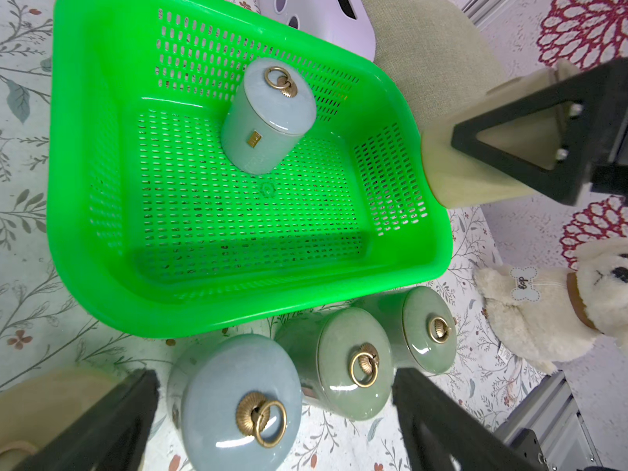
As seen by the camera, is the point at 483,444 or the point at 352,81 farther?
the point at 352,81

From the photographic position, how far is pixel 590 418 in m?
0.61

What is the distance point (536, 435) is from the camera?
1.619 feet

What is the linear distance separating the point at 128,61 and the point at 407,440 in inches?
12.57

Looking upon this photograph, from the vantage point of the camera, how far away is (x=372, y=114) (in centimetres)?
38.0

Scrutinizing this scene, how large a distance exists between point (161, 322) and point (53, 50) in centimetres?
16.9

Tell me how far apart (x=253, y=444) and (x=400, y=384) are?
9.9 centimetres

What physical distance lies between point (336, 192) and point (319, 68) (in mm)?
148

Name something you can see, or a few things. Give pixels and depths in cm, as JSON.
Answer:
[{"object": "beige cylindrical canister", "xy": [450, 171], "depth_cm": 22.2}]

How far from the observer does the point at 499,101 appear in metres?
0.20

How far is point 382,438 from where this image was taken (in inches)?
12.48

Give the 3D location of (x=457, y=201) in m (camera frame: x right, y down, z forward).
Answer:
(0.115, -0.026, 0.232)

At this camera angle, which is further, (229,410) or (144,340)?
(144,340)

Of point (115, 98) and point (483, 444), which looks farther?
point (115, 98)

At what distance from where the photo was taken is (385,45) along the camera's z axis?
1.274ft

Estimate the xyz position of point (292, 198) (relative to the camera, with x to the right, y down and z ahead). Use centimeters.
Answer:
(-3.0, -4.5, 33.3)

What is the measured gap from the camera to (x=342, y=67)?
1.060ft

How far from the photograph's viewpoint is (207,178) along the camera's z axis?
273mm
